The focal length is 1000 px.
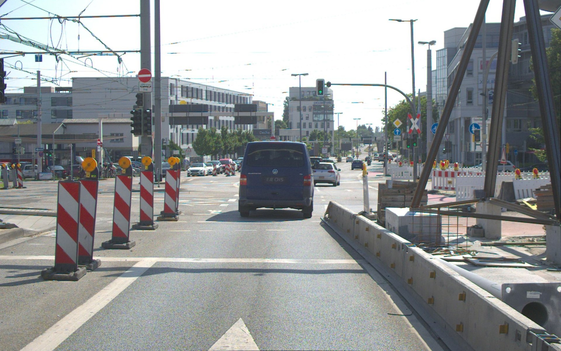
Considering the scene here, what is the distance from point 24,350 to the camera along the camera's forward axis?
7869mm

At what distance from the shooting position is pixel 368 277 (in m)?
12.8

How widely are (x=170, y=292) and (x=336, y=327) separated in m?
2.72

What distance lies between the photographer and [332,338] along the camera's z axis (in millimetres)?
8592

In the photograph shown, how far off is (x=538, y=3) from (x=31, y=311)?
38.1ft

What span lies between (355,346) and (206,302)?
2703mm

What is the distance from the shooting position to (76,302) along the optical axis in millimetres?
10407

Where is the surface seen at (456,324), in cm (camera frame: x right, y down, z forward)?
(148, 125, 832)

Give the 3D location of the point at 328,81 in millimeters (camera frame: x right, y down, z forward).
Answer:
(3100, -5523, 61846)

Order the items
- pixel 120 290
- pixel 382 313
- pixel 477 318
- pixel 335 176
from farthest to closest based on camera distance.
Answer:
pixel 335 176
pixel 120 290
pixel 382 313
pixel 477 318

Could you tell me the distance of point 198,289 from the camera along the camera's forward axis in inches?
460

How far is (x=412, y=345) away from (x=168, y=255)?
24.9 feet

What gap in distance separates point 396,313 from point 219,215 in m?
15.7

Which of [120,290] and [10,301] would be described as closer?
[10,301]

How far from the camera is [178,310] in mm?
10019

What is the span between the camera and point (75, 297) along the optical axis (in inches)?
430

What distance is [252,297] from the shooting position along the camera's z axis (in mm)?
11017

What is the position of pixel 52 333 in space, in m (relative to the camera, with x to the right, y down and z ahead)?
(-1.93, 1.37, 8.53)

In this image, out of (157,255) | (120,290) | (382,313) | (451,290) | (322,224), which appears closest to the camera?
(451,290)

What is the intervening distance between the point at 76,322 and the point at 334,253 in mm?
7401

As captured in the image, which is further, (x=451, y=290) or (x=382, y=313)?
(x=382, y=313)

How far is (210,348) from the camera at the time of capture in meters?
7.94

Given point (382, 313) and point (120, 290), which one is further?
point (120, 290)
